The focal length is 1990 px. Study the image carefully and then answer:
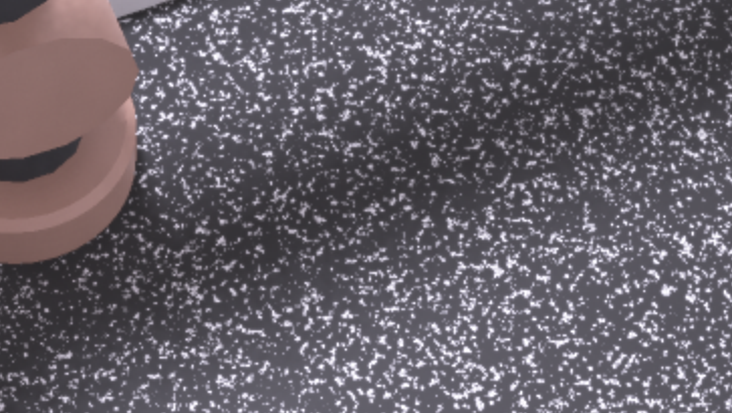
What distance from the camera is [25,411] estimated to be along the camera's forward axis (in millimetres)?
783

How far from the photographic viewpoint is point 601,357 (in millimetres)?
823

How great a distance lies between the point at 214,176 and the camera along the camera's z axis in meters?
0.843

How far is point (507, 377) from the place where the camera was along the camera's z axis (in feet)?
2.669

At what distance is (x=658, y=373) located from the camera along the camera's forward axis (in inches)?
32.37
